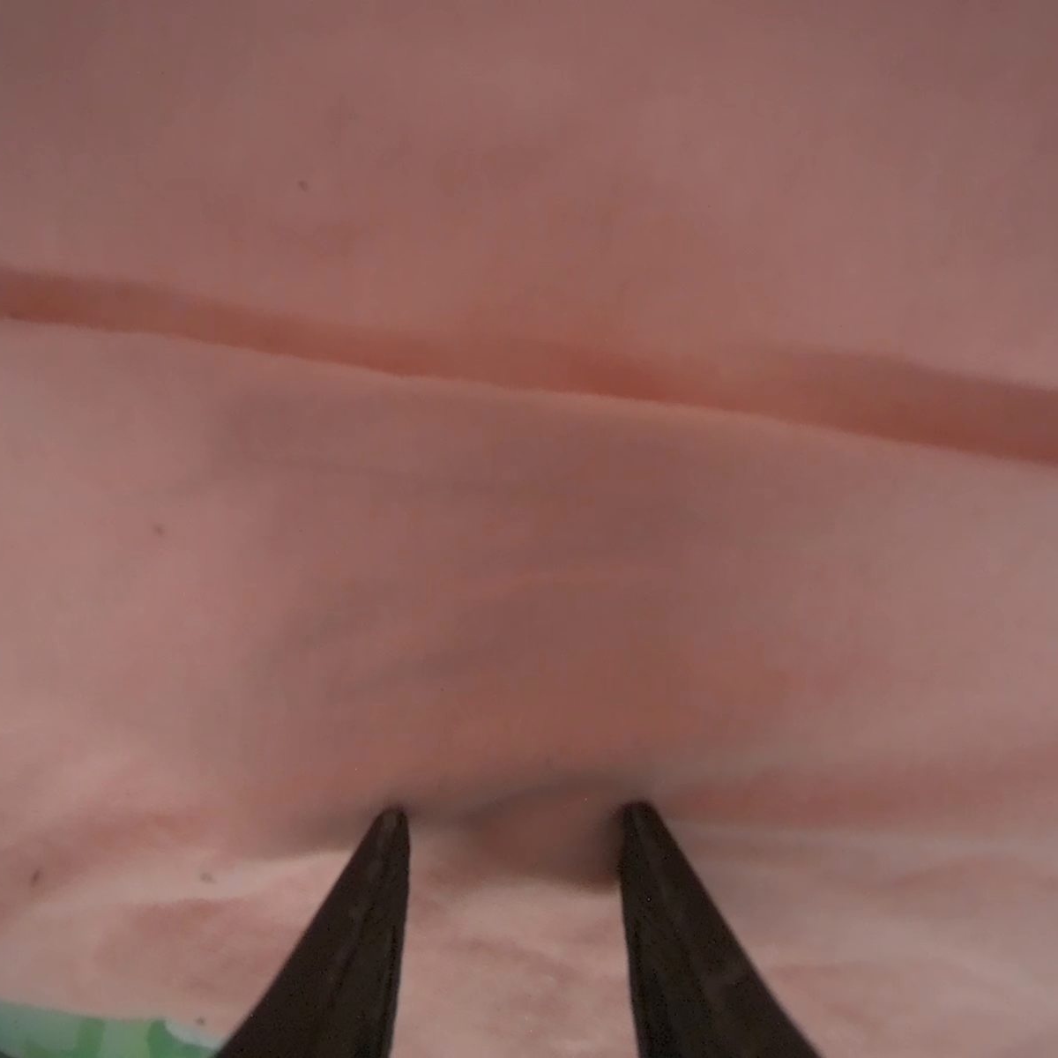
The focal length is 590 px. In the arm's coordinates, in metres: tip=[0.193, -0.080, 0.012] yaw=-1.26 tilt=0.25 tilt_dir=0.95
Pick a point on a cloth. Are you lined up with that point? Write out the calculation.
Cloth: at (517, 549)
Spot straight below the gripper: (513, 853)
Gap right in the picture ~ 0.000 m
Gap up in the picture ~ 0.047 m
Picture right, in the arm's axes = (cos(yaw), sin(yaw)) = (cos(-1.26), sin(-1.26)) = (0.306, -0.952)
Picture up, in the arm's axes = (-sin(yaw), cos(yaw)) = (0.952, 0.306)
Move = gap right * picture right + gap up * picture up = 0.000 * (0.306, -0.952) + 0.047 * (0.952, 0.306) = (0.045, 0.014) m
Target = tip + move = (0.193, -0.080) + (0.045, 0.014) = (0.238, -0.066) m
Length of the move = sqrt(0.045**2 + 0.014**2) = 0.047 m
Lined up (within 0.02 m)? 0.047 >= 0.02, so no
